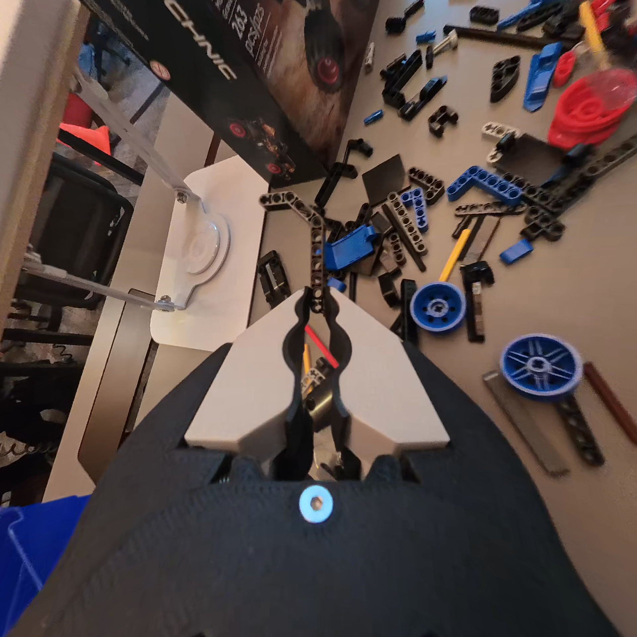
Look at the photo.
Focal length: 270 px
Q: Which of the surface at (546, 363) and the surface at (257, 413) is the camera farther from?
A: the surface at (546, 363)
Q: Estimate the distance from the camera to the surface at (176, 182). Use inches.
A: 11.9in
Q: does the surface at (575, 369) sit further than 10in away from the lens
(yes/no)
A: no
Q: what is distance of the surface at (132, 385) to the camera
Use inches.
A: 13.4in
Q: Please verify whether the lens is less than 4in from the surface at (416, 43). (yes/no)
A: no
